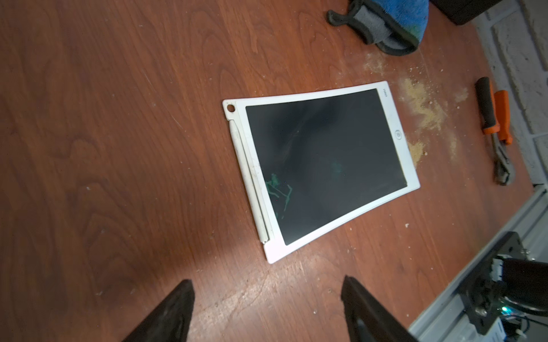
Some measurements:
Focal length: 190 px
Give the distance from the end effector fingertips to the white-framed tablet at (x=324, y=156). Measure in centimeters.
The gap between the jaw tips and the white-framed tablet is about 16.6 cm.
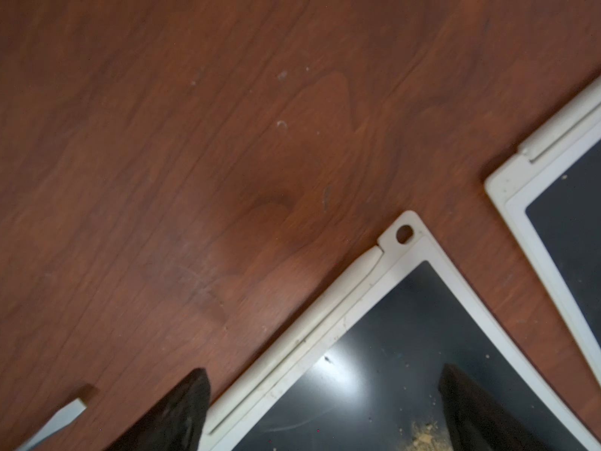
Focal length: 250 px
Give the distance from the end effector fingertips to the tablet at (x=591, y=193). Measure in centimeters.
The gap between the jaw tips and the tablet at (x=591, y=193) is about 14.7 cm.
